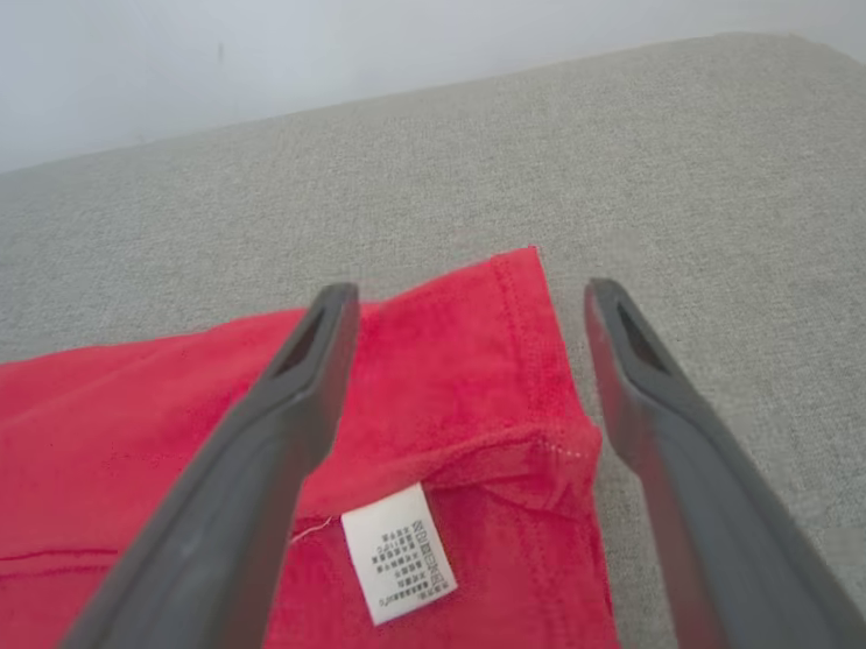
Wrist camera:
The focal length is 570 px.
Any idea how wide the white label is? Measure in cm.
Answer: 2.7
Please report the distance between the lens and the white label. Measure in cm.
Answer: 17.2
